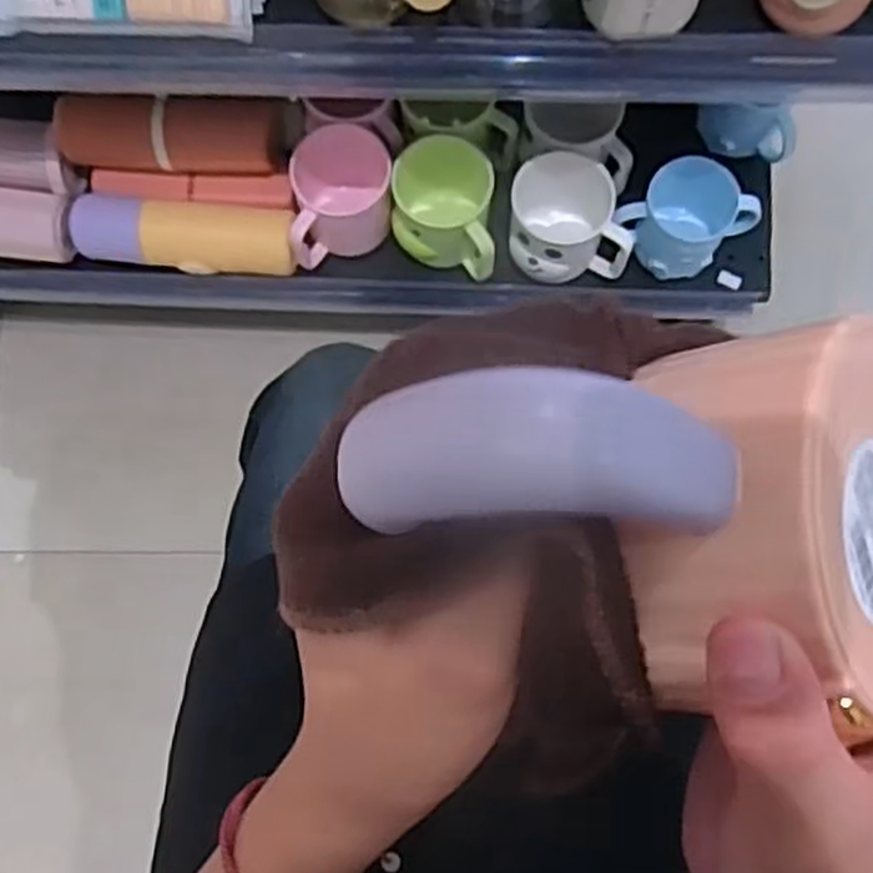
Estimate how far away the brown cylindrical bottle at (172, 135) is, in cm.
83.5
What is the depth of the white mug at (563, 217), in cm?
84.8
